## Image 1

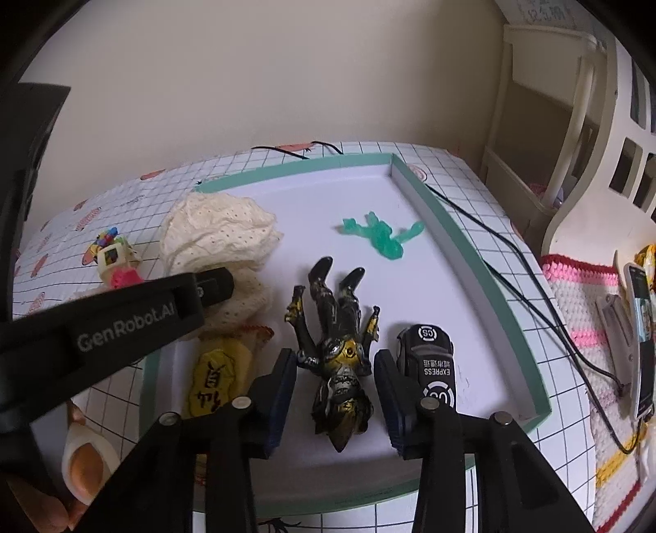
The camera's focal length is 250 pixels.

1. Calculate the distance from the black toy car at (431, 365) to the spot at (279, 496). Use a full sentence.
The 3D distance between the black toy car at (431, 365) and the spot at (279, 496) comes to 0.107 m.
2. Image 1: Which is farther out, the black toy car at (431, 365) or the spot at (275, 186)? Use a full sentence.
Seen from the camera, of the black toy car at (431, 365) and the spot at (275, 186) the further one is the spot at (275, 186).
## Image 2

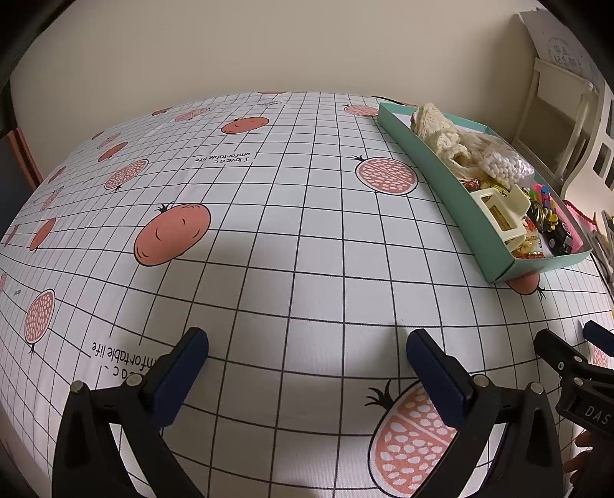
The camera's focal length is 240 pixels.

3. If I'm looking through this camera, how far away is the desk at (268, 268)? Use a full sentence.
From the lens, the desk at (268, 268) is about 0.140 m away.
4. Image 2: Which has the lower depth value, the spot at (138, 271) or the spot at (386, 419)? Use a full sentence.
Between the spot at (138, 271) and the spot at (386, 419), the lens is nearest to the spot at (386, 419).
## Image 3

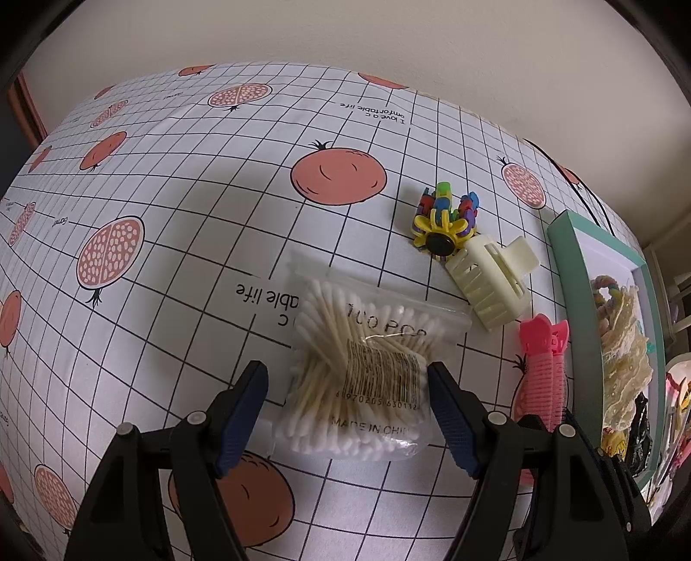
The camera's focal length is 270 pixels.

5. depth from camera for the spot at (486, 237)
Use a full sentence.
In this image, the depth of the spot at (486, 237) is roughly 0.136 m.
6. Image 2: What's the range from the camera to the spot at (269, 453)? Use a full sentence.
The spot at (269, 453) has a depth from the camera of 0.080 m.
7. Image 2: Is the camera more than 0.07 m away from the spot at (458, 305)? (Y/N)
Y.
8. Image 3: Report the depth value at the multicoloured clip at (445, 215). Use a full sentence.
In camera coordinates, the multicoloured clip at (445, 215) has a depth of 0.127 m.
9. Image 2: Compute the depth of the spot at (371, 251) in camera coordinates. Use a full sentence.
The spot at (371, 251) appears at a camera distance of 0.148 m.
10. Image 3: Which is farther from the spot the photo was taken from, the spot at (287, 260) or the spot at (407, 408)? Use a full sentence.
When the spot at (287, 260) and the spot at (407, 408) are compared by camera distance, the farther is the spot at (287, 260).
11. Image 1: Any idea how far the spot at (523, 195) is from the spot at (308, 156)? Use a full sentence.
Going straight from the spot at (523, 195) to the spot at (308, 156) covers 0.326 m.
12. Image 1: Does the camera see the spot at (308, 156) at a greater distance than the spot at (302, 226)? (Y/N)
Y.
